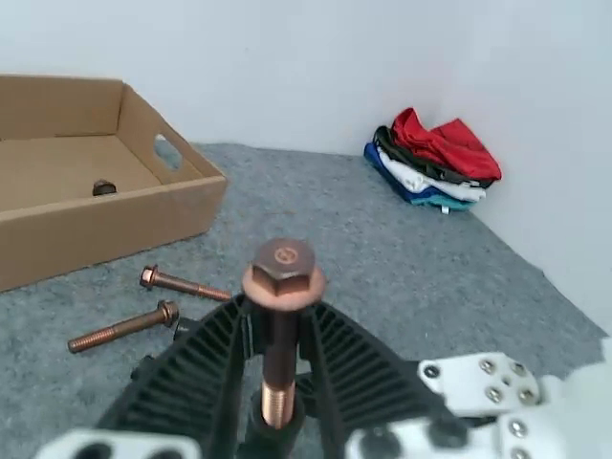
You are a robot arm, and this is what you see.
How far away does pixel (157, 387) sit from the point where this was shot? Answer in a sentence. It's about 9 centimetres away.
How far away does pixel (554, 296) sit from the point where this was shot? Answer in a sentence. It's about 62 centimetres away.
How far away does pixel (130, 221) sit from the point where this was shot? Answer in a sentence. It's about 33 centimetres away.
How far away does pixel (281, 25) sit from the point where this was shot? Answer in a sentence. It's about 52 centimetres away.
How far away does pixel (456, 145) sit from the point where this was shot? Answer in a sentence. It's about 73 centimetres away.
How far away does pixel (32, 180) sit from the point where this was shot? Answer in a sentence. It's about 39 centimetres away.
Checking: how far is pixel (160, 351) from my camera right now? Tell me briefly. Approximately 31 centimetres.
